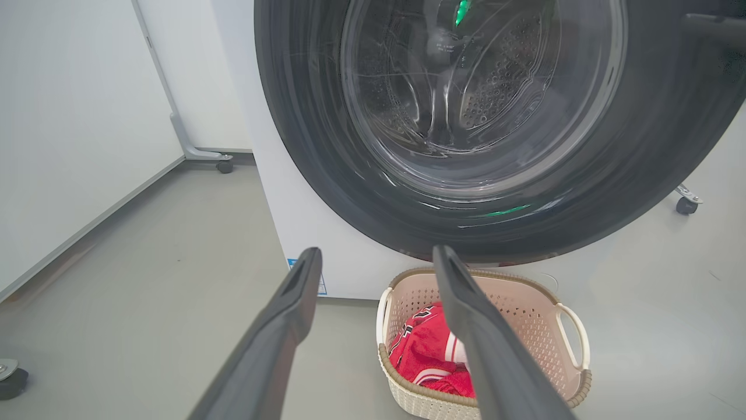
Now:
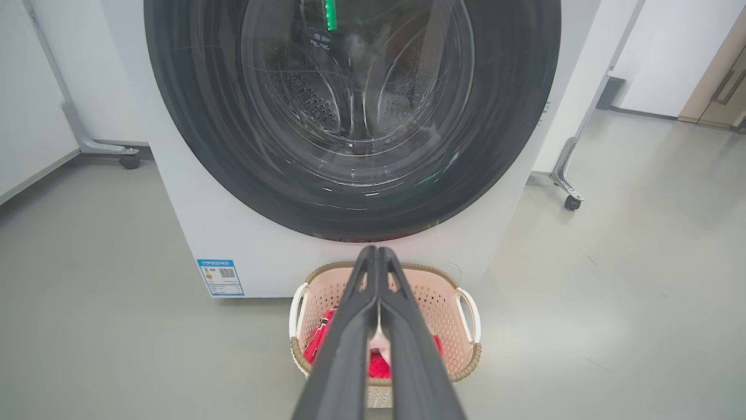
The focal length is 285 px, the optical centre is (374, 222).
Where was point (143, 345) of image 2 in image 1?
[241, 335]
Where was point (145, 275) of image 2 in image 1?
[241, 270]
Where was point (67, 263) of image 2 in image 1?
[178, 257]
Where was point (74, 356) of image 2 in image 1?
[185, 341]
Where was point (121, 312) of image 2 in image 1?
[222, 304]
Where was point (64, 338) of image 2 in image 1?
[176, 324]
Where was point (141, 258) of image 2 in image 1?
[237, 255]
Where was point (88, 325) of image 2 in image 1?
[195, 314]
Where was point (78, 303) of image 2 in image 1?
[187, 293]
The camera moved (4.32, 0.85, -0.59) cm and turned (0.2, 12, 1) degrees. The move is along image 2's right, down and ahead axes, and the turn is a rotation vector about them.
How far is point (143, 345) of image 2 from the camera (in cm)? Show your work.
Same point in image 1: (241, 335)
Lens distortion: too large to triangulate
Depth ≈ 44.9 cm
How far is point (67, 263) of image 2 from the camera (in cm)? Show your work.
Same point in image 1: (178, 257)
Lens distortion: too large to triangulate
Depth ≈ 51.2 cm
